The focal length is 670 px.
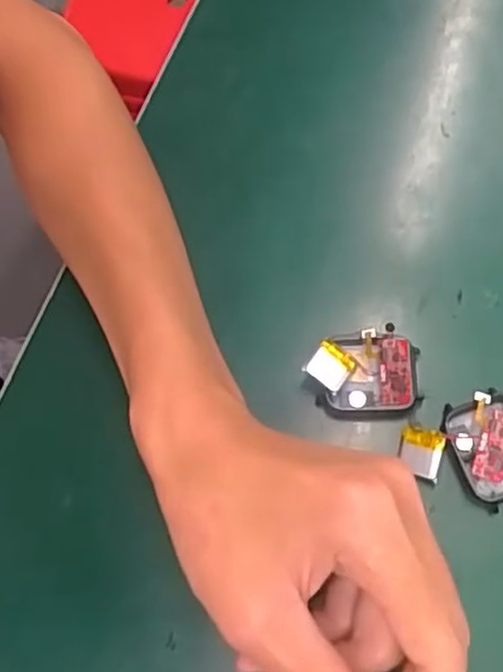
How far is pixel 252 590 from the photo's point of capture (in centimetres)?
23.3

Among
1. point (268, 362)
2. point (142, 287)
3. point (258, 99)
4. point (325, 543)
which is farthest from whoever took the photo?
point (258, 99)

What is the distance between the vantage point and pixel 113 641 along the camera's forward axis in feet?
0.989

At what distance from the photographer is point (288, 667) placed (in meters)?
0.232

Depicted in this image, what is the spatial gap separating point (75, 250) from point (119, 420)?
0.270ft

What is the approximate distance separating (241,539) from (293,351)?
4.94 inches

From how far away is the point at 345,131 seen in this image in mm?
373

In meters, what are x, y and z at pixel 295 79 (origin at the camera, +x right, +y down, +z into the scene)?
(0.027, -0.159, 0.400)

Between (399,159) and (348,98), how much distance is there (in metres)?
0.055

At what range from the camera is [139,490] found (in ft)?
1.039

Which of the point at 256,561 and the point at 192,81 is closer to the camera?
the point at 256,561

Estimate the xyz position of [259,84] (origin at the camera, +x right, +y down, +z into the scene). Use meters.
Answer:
(0.004, -0.155, 0.399)

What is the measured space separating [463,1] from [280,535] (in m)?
0.351

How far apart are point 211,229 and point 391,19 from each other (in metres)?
0.184

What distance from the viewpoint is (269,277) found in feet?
1.173

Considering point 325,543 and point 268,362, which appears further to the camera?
point 268,362

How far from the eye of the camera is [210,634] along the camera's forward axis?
0.301 meters

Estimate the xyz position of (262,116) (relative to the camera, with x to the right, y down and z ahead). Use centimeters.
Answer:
(0.7, -13.1, 38.8)

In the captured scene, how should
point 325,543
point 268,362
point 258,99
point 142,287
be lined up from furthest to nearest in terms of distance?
point 258,99 → point 268,362 → point 142,287 → point 325,543

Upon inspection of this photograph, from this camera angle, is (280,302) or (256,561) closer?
(256,561)

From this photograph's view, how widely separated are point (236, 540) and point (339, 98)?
0.264m

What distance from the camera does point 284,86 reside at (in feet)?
1.302

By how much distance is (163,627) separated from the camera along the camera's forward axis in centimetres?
30.2
